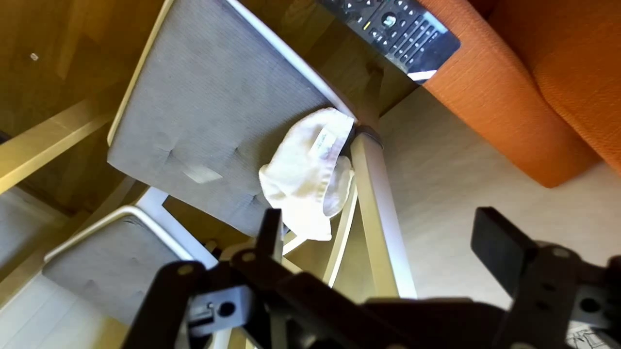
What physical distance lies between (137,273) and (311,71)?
2.198ft

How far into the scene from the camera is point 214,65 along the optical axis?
0.593 metres

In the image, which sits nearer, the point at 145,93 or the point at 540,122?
the point at 540,122

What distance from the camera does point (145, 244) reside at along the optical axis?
2.720 feet

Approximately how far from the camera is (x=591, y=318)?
11.4 cm

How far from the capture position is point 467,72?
0.380m

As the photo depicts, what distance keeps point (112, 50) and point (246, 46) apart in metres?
0.675

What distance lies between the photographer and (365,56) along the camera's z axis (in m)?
1.009

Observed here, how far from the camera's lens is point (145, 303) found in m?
0.093

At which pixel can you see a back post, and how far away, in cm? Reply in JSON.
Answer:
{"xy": [381, 208], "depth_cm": 49.7}

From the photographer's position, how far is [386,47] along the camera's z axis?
0.341 m

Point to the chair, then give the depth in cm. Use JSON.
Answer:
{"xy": [213, 101], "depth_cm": 63.4}

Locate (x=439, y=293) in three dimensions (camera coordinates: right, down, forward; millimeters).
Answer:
(189, 175, 534)

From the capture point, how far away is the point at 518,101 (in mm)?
403

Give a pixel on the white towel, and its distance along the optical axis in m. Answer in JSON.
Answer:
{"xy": [303, 169], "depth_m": 0.606}

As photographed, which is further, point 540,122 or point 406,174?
point 406,174

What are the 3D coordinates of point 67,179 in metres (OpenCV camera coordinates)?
(-0.907, 0.008, 1.316)

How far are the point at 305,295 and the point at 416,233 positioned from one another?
573 mm

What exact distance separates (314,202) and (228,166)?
0.220 m
